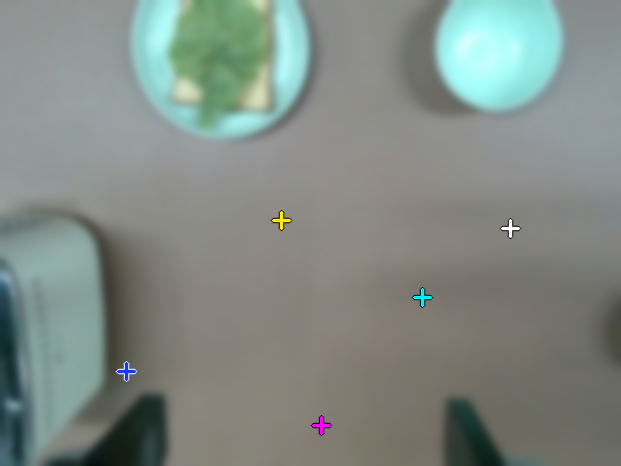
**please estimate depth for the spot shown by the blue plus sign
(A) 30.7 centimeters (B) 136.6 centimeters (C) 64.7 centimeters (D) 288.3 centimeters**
(C) 64.7 centimeters

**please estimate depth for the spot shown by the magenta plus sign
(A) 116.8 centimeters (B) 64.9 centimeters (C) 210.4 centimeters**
(B) 64.9 centimeters

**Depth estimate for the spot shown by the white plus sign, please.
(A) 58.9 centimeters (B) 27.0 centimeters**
(A) 58.9 centimeters

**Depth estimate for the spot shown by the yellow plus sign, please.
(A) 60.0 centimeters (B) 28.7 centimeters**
(A) 60.0 centimeters

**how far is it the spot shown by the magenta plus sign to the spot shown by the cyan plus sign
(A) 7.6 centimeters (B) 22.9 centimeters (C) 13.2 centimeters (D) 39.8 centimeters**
(B) 22.9 centimeters

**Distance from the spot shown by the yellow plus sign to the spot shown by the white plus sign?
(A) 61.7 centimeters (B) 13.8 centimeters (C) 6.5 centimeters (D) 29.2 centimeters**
(D) 29.2 centimeters

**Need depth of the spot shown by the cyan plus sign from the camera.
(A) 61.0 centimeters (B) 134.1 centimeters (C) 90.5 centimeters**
(A) 61.0 centimeters

